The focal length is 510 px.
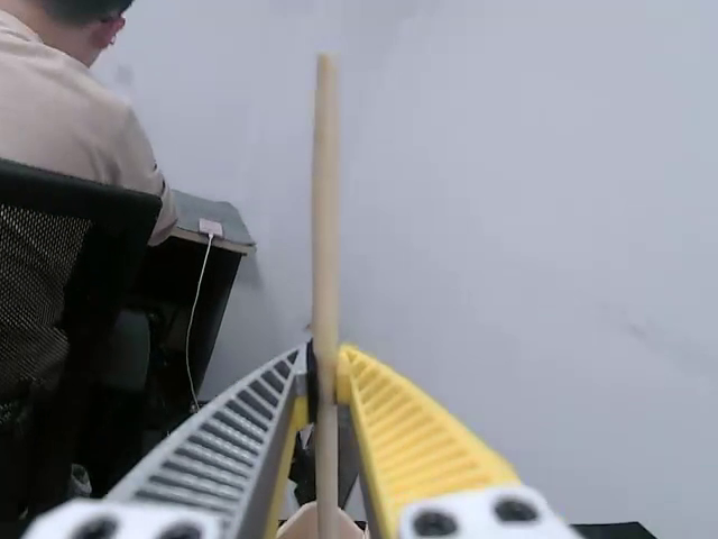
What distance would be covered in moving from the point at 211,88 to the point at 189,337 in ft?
2.493

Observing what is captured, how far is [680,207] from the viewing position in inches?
26.52

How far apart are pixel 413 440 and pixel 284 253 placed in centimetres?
155.5

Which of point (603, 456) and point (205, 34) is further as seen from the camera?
point (205, 34)

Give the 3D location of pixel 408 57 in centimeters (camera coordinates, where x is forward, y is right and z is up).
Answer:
(124.3, 15.1, 49.9)

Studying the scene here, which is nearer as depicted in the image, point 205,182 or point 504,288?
point 504,288

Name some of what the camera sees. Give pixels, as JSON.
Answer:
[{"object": "cable", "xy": [194, 304]}, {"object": "pale wooden chopstick", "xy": [325, 201]}]

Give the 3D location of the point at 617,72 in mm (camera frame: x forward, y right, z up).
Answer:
(774, 409, 288)

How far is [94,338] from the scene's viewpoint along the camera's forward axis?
592mm

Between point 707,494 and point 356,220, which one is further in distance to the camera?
point 356,220

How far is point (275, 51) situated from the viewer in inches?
58.81

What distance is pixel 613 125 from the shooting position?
2.528 feet

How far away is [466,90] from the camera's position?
106.3cm

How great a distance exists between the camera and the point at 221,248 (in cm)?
152.7

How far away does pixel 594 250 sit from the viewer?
2.533 feet

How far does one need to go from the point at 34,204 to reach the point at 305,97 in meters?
1.147

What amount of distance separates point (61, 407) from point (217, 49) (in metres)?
1.168

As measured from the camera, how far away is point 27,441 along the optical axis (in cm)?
60.6
